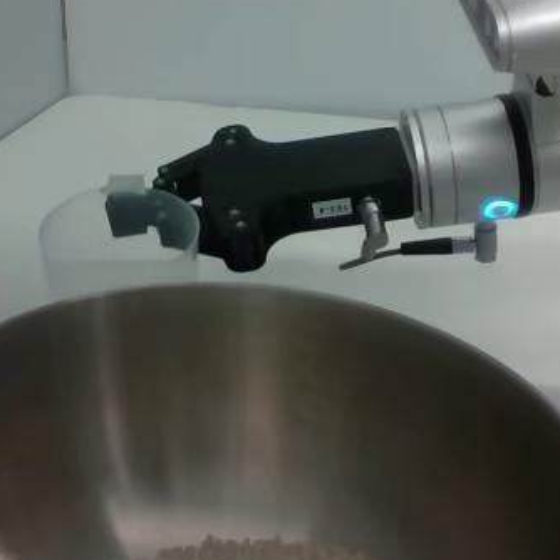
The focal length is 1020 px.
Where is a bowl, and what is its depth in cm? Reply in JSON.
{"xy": [113, 428], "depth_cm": 39.0}
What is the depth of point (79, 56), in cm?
89.9
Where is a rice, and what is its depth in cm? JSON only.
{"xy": [262, 559], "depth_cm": 37.7}
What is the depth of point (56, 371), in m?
0.38
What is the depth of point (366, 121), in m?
0.83
